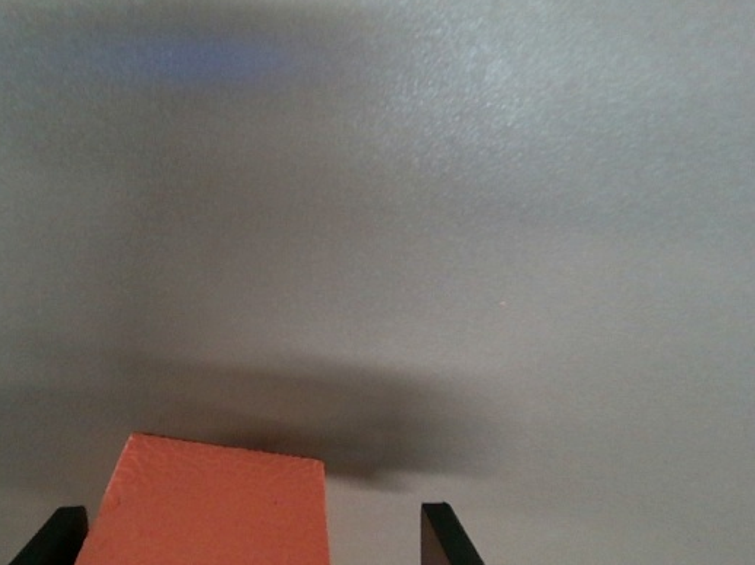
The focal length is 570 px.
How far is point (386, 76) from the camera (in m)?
0.131
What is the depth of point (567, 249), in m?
0.147
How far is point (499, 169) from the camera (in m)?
0.139
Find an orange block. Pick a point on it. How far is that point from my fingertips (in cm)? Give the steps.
Where the fingertips would meet: pixel (256, 516), depth ≈ 16.4 cm
Orange block: pixel (204, 559), depth ≈ 13.3 cm
Forward = object depth − fingertip depth = 13.3 − 16.4 = -3.1 cm
Right of the fingertips ≈ -1.0 cm
Down from the fingertips ≈ -0.1 cm
Total distance = √(forward² + right² + down²) = √((-3.1)² + (-1.0)² + (-0.1)²) = 3.3 cm
